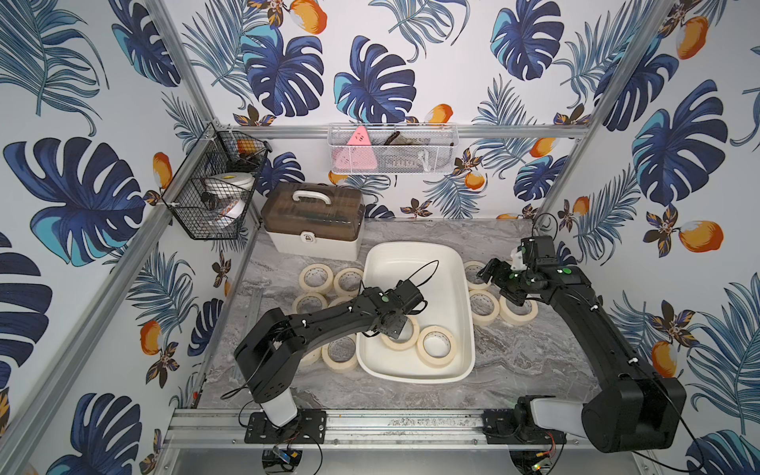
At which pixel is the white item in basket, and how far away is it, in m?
(233, 189), 0.819 m
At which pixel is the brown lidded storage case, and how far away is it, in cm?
(304, 220), 99.6 cm
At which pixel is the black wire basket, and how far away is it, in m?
(209, 200), 0.951 m
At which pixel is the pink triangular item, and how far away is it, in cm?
(359, 155), 88.6 cm
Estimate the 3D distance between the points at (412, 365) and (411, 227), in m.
0.561
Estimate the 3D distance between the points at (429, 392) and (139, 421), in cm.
69.5
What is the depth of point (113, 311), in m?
0.558
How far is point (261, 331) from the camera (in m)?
0.474
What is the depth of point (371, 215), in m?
1.251
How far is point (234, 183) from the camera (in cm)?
81.7
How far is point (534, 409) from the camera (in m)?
0.645
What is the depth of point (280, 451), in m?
0.732
